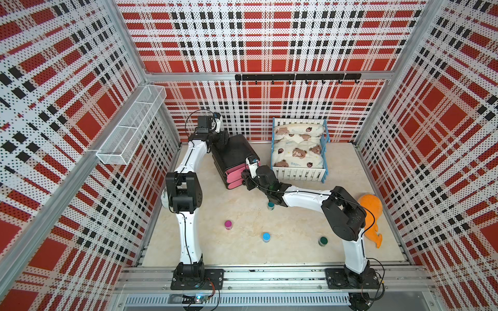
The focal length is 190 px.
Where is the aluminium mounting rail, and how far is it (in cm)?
(153, 279), 76.9 cm
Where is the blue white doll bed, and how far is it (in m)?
(300, 147), 1.085 m
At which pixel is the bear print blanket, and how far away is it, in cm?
(296, 145), 110.3 cm
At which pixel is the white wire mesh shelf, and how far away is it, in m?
(120, 146), 0.708 m
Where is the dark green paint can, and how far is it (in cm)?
(323, 241), 81.8 cm
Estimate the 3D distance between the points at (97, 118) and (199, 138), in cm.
34.8
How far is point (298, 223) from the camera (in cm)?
90.9
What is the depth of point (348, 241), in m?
0.528
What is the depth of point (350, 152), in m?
1.194
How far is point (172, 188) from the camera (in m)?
0.591
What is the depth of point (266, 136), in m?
1.267
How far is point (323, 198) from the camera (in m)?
0.549
